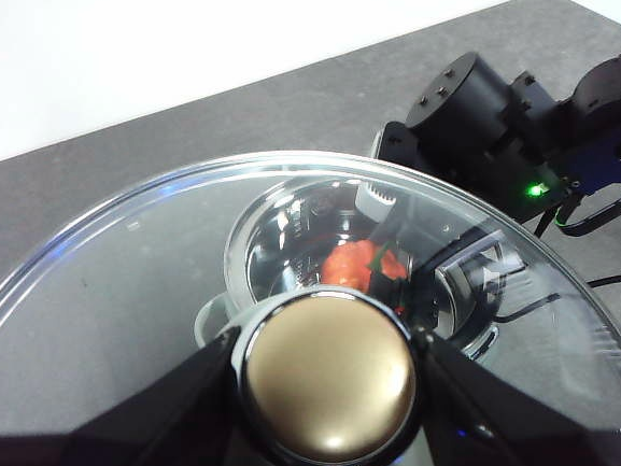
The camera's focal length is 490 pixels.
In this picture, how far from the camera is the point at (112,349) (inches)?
Roughly 7.3in.
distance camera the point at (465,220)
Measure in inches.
Approximately 7.8in.
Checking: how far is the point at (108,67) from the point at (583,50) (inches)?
Somewhere around 32.4in.
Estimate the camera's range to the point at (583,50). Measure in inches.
Approximately 35.4in.
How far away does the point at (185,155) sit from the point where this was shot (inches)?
29.6in from the camera.
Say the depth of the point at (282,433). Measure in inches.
Maybe 3.9in.
